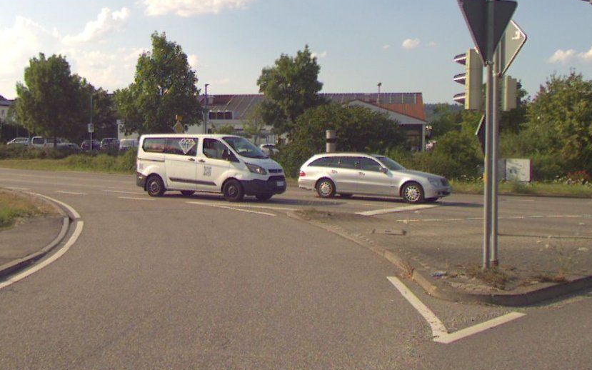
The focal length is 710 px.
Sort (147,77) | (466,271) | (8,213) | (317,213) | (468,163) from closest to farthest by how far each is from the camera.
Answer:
(466,271)
(8,213)
(317,213)
(468,163)
(147,77)

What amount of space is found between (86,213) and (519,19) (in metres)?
10.8

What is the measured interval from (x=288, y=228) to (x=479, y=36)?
21.3 ft

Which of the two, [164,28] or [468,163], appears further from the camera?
[164,28]

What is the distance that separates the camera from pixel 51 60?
5239 centimetres

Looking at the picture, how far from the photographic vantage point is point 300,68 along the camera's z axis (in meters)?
49.4

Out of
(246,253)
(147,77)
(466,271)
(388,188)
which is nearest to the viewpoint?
(466,271)

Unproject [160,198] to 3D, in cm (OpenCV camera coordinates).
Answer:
(-394, 38, 2028)

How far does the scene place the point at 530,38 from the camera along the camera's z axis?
29.0 ft

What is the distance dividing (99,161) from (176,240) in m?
36.1

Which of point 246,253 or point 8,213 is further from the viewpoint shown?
point 8,213

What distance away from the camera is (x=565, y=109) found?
4142cm

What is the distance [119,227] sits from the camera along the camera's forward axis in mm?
13649

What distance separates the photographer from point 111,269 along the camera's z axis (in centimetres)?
891

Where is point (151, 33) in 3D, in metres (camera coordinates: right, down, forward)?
(-10.85, -11.04, 52.35)

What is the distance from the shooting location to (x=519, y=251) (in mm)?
10514

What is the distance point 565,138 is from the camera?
40.6m

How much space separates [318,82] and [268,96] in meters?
3.45

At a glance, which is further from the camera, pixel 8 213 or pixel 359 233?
pixel 8 213

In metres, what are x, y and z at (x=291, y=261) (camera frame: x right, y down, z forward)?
(-0.10, 1.00, 9.96)

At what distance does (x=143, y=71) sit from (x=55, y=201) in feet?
112

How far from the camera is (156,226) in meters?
14.0

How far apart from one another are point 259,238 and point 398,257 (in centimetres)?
280
